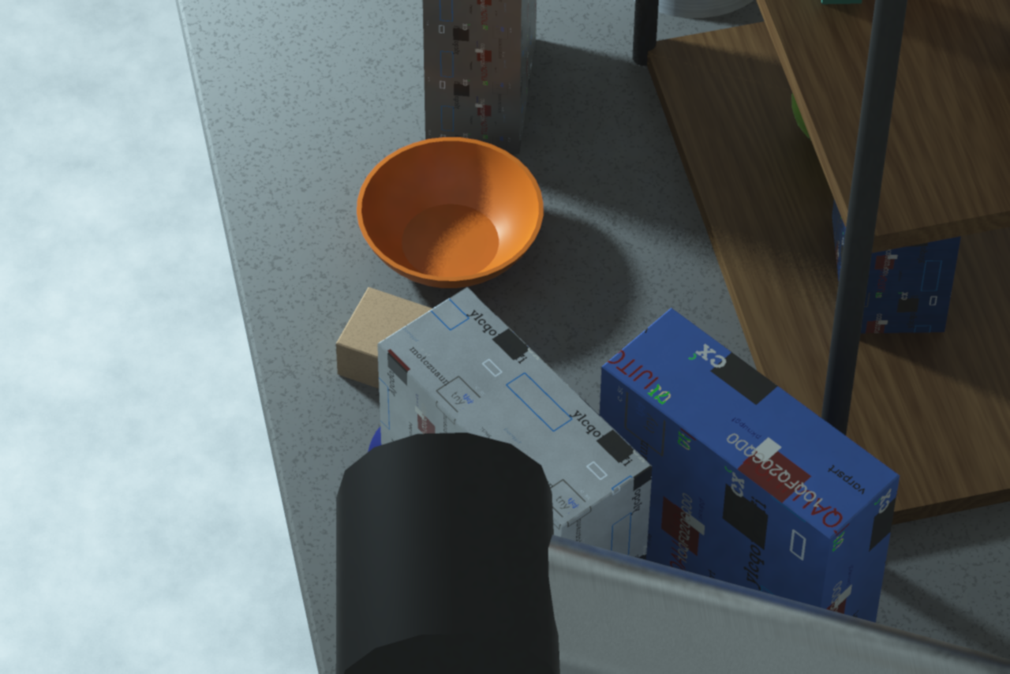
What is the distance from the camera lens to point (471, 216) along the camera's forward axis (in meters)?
2.215

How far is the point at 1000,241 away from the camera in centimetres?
219.2

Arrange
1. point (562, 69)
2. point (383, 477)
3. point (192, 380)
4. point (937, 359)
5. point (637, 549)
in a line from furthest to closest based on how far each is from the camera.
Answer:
point (192, 380) → point (562, 69) → point (937, 359) → point (637, 549) → point (383, 477)

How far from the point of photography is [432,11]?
7.065 ft

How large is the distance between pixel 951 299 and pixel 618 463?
0.417m

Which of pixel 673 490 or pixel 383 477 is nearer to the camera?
pixel 383 477

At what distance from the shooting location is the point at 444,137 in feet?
7.254

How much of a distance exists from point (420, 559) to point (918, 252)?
572mm

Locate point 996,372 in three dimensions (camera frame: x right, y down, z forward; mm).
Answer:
(300, 21, 2129)

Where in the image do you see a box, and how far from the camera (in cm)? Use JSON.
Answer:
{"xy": [748, 474], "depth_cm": 184.0}

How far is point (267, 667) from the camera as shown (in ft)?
9.230

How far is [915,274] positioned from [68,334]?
111.2cm

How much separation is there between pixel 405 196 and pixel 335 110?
3.80 inches

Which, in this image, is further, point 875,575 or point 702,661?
point 875,575

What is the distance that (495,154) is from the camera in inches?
86.87

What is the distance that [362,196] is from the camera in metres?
2.181

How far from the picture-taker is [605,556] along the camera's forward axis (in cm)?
168.4

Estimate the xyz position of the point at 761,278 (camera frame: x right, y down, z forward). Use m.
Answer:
(0.159, -0.036, 2.172)
